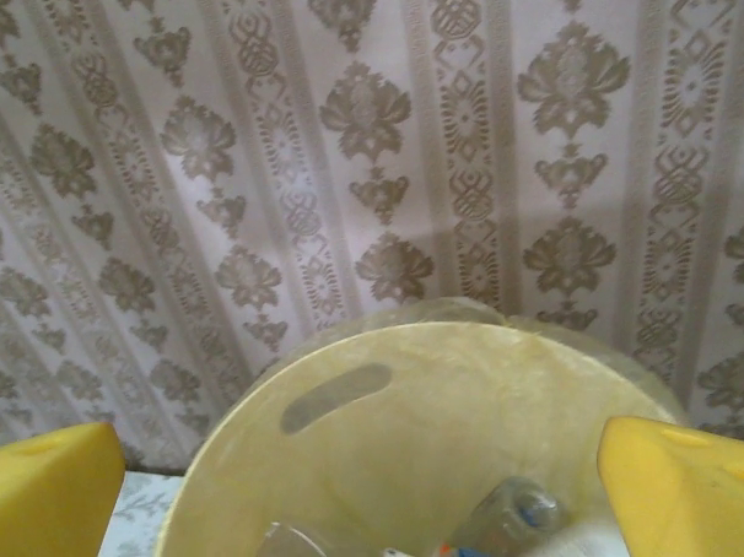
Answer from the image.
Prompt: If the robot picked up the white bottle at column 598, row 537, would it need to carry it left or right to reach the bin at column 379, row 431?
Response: Left.

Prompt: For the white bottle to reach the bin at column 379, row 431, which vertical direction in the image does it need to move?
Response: Up.

